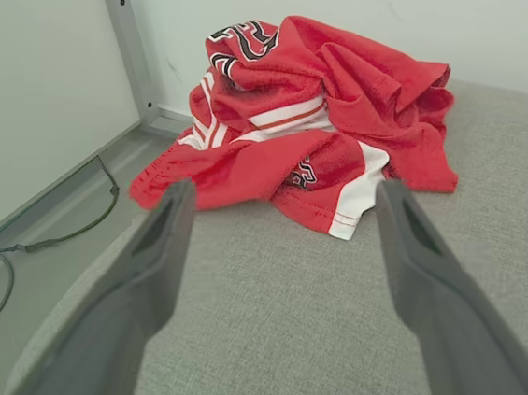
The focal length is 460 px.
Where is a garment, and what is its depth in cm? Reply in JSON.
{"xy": [309, 113], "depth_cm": 34.0}
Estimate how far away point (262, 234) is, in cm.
32.6
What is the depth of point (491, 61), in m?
0.609
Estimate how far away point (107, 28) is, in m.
0.790
